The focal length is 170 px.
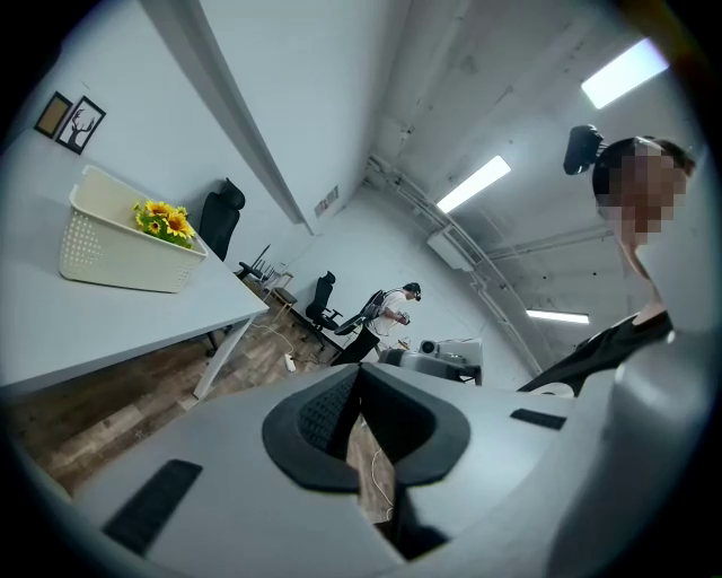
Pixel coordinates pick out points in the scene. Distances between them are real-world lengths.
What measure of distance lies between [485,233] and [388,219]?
176.1cm

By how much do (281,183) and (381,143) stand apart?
1.622 metres

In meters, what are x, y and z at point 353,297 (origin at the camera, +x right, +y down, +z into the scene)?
(-0.116, 0.196, 3.104)

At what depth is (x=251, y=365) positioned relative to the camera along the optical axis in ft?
4.105

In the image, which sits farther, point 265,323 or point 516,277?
point 516,277

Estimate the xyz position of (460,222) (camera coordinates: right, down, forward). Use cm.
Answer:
(174.6, -110.8, 260.2)

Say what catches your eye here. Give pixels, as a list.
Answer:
- basket (119, 248)

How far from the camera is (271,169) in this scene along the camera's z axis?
125.9 cm

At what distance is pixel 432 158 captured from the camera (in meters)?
1.839

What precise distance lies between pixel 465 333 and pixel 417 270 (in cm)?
182.2

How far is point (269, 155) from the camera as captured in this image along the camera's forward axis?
1.023m

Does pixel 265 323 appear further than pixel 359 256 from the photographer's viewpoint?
No

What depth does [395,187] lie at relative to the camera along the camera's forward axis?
2.663m

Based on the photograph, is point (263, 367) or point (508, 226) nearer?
point (263, 367)

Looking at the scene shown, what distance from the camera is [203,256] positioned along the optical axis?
0.348m

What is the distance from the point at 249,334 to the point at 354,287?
1923 millimetres

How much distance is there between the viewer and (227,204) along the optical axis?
1.026 m

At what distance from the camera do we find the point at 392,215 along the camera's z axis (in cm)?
314.1
